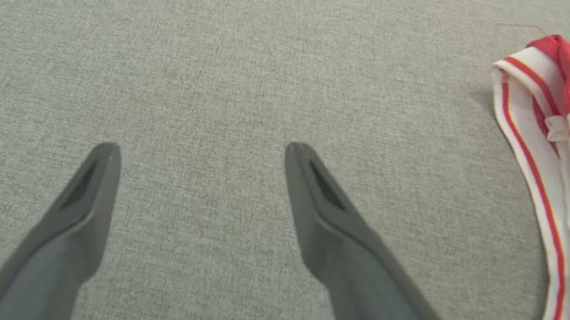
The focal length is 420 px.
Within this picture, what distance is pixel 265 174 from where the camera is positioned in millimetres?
196

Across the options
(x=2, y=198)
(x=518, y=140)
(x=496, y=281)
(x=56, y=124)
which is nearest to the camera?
(x=2, y=198)

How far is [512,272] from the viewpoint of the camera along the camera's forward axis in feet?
0.677

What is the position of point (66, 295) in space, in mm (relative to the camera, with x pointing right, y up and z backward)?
(-39, -25, -69)

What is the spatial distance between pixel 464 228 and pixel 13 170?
0.674 feet

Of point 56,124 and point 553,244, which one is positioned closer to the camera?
point 56,124

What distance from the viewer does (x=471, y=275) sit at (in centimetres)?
20.0

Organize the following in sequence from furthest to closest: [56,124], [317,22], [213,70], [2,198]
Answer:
1. [317,22]
2. [213,70]
3. [56,124]
4. [2,198]

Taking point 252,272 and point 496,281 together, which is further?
point 496,281

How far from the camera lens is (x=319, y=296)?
17.6cm

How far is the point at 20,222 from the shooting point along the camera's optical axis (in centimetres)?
15.2

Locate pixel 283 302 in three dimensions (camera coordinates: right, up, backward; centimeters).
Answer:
(-0.1, -5.7, -17.1)

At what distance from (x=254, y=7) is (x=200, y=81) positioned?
8.3cm

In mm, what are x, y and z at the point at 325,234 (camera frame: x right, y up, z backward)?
(7, -14, -83)

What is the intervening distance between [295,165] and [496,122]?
0.196m

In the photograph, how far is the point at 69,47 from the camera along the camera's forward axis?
0.207 meters

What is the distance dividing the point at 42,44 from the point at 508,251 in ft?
0.834

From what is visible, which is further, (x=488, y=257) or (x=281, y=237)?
(x=488, y=257)

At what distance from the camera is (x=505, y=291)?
201 millimetres

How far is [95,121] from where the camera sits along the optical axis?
0.185m

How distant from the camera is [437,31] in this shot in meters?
0.302

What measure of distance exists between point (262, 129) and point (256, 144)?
0.010 metres

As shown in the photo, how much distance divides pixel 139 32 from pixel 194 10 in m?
0.042
